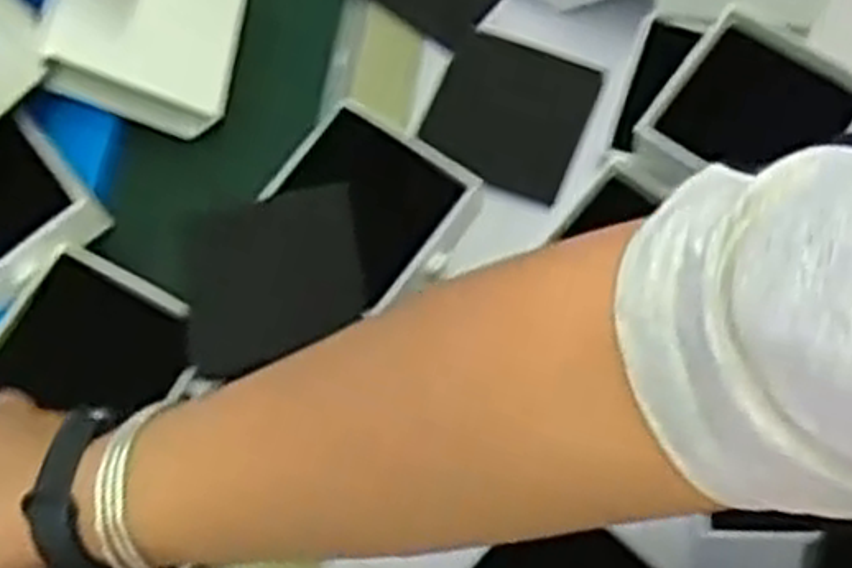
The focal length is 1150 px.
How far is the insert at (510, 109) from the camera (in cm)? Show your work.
Edges: (437, 88), (579, 145)
Physical span ≈ 8.6 cm
Apparent span = sqrt((579 - 437)^2 + (145 - 88)^2) = 153 px
Depth = focal length * physical span / apparent span = 1150 * 8.6 / 153 = 64.6 cm
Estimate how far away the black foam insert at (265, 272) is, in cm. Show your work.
Edges: (345, 187), (200, 378)
Physical span ≈ 11.9 cm
Apparent span = sqrt((345 - 200)^2 + (378 - 187)^2) = 240 px
Depth = focal length * physical span / apparent span = 1150 * 11.9 / 240 = 57.0 cm
